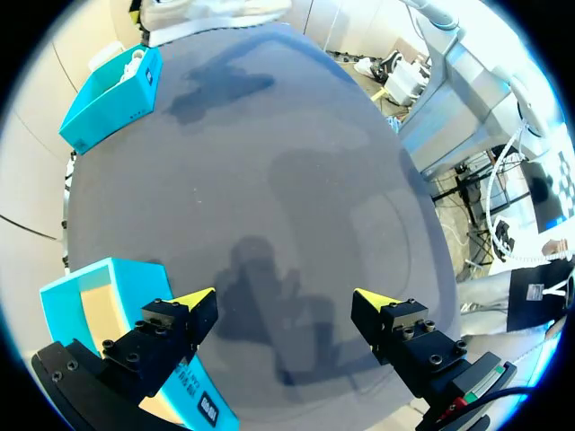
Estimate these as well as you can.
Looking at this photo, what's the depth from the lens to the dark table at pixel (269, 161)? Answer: ~0.361 meters
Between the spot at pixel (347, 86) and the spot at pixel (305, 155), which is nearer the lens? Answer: the spot at pixel (305, 155)
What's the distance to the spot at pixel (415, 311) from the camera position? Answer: ~0.064 meters
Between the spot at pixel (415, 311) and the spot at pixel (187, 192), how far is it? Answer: ~0.367 meters
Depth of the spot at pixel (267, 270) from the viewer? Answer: ~0.308 meters
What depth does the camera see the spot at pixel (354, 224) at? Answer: ~0.351 meters
